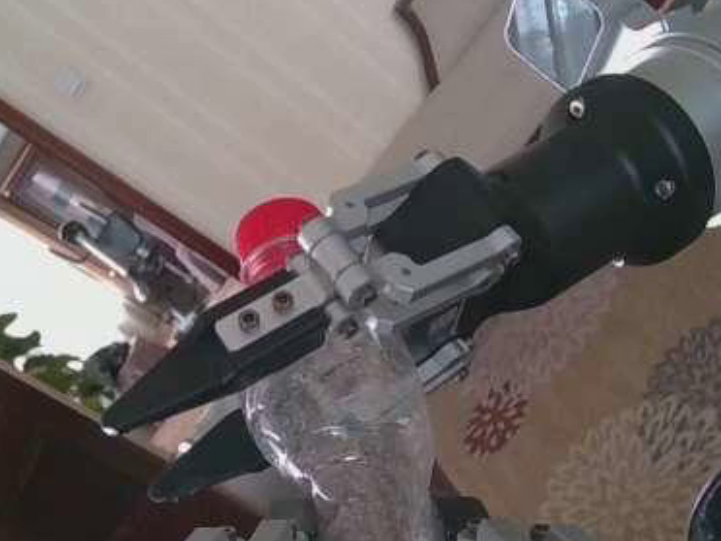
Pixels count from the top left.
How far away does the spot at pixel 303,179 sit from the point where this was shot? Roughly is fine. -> 261 cm
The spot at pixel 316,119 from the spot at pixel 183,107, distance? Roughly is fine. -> 43 cm
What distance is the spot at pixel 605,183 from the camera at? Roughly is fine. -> 25 cm
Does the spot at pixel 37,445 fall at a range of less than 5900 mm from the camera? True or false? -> true
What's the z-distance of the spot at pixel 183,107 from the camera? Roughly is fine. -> 248 cm
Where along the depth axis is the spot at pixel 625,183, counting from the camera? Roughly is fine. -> 25 cm
